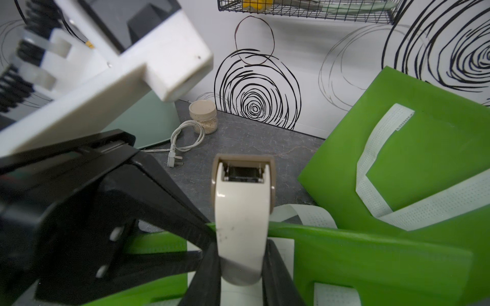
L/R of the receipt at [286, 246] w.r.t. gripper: right
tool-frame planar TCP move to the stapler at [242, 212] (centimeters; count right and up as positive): [0, 4]
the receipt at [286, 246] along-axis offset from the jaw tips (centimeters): 1
